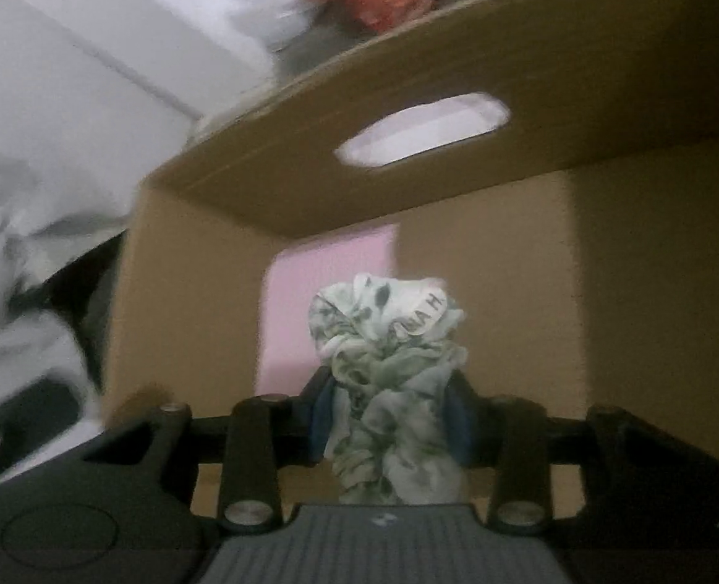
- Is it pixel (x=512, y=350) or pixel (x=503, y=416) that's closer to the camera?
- Pixel (x=503, y=416)
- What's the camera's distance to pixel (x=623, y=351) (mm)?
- 176 mm
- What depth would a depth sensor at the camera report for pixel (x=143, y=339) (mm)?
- 223 mm
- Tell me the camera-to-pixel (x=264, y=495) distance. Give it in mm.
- 66 mm
